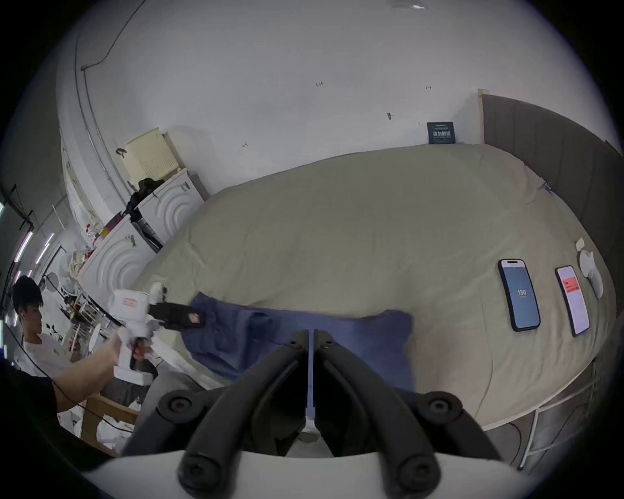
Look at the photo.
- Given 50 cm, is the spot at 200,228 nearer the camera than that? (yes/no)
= No.
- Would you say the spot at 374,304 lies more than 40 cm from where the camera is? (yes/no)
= No.
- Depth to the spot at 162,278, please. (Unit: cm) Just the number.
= 64.9
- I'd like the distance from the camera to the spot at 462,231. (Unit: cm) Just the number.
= 33.0
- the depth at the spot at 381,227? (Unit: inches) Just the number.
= 17.0
